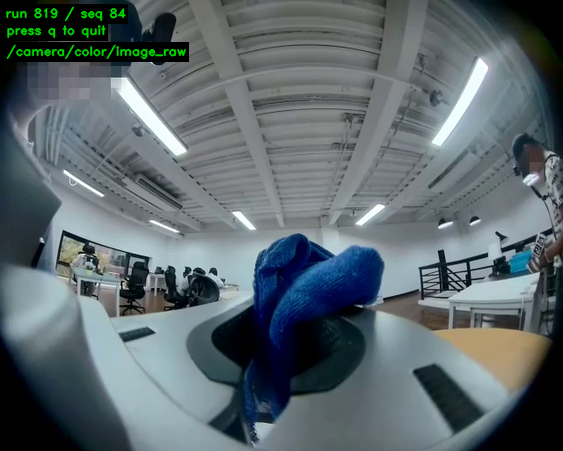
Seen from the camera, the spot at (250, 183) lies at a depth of 268 centimeters.
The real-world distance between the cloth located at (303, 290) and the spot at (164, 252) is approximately 609 centimeters.
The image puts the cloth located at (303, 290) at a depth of 7 centimeters.
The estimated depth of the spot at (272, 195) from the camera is 271 centimeters.
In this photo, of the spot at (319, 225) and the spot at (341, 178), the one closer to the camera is the spot at (341, 178).
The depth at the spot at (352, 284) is 6 centimeters.
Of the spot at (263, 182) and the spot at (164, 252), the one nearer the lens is the spot at (263, 182).
